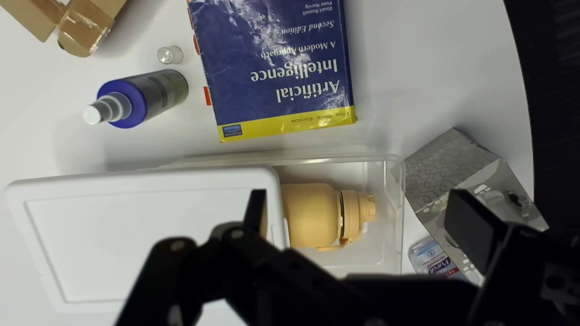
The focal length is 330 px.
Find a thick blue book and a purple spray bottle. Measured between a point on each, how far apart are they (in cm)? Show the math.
Thick blue book: at (276, 68), depth ≈ 40.9 cm
Purple spray bottle: at (145, 97), depth ≈ 33.7 cm
Gap across the image ≈ 13.9 cm
Depth gap = 40.9 - 33.7 = 7.2 cm
Total distance = sqrt(gap across the image^2 + depth gap^2) = sqrt(13.9^2 + 7.2^2) = 15.7 cm
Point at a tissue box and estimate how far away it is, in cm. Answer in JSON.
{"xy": [448, 165], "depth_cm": 43.0}
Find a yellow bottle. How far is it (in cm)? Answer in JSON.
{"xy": [312, 214], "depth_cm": 45.6}
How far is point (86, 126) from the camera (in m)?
0.493
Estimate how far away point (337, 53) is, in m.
0.402
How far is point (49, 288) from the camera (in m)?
0.426
